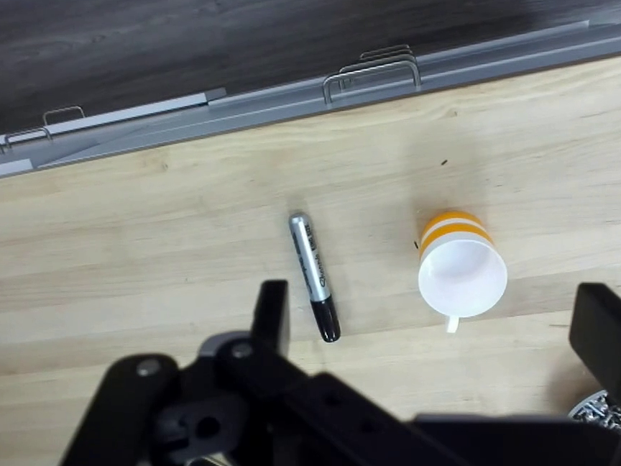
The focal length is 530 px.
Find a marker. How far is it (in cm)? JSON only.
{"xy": [310, 271], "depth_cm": 52.5}
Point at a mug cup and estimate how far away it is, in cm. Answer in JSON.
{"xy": [462, 274], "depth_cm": 44.3}
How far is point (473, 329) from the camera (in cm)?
55.2
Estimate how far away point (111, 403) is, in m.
0.096
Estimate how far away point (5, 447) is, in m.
0.703
